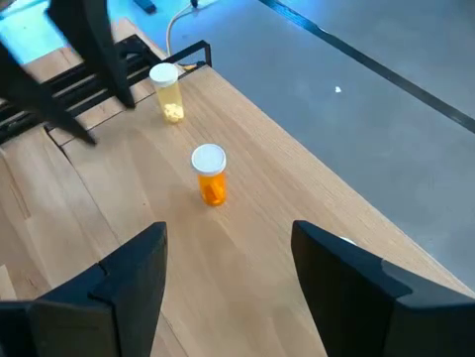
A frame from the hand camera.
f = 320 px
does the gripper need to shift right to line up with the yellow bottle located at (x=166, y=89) No
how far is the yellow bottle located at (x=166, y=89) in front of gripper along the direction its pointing 22.9cm
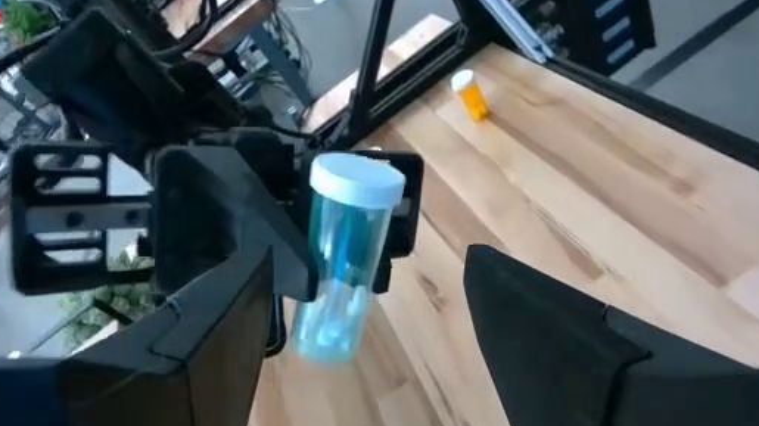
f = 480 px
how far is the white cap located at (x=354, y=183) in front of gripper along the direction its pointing 2.1cm
